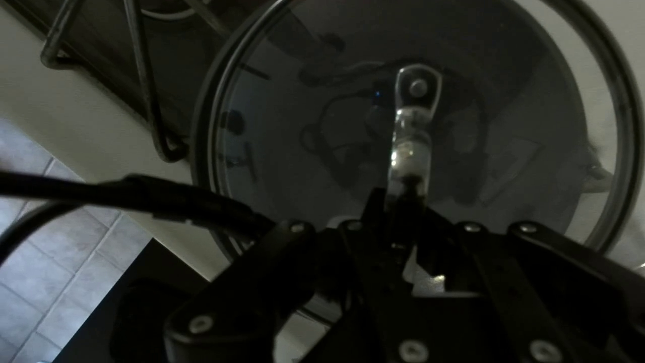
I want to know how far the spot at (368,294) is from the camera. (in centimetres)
8.6cm
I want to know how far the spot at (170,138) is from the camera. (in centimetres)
29.2cm
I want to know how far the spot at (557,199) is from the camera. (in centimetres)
19.0cm
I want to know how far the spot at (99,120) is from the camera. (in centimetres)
29.0cm
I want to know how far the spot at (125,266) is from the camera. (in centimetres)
148.0cm
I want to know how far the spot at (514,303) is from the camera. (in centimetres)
8.3cm
